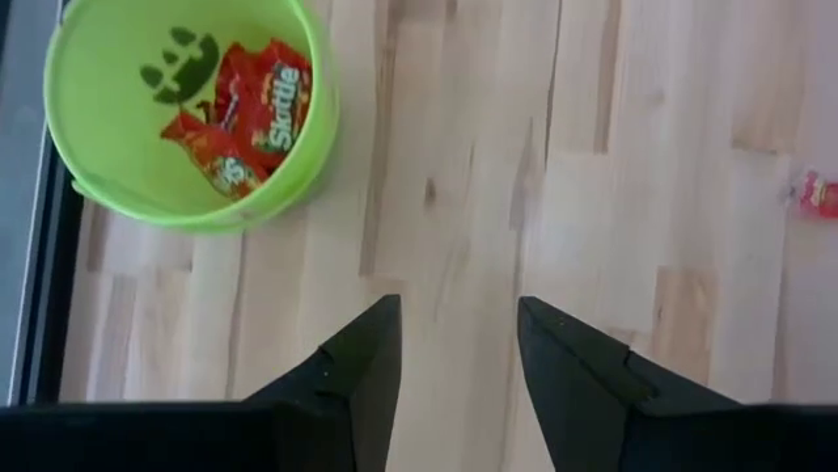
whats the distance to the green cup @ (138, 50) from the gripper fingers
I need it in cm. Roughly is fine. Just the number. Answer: 27
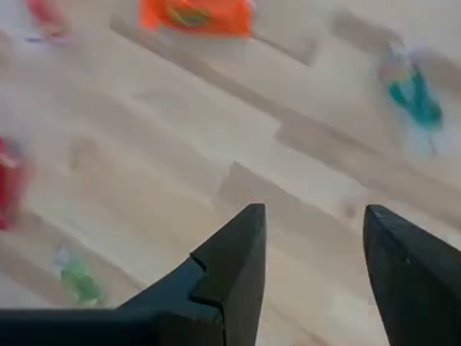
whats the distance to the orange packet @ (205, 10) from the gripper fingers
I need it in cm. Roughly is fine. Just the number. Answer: 21
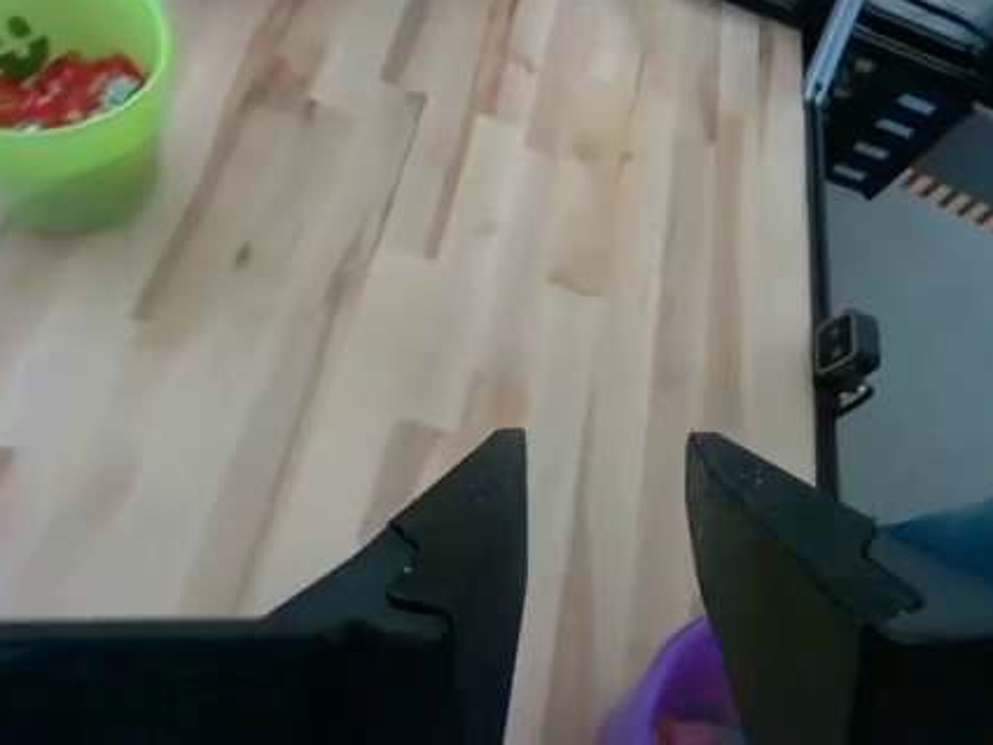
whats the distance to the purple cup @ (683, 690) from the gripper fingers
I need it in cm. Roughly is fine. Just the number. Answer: 31
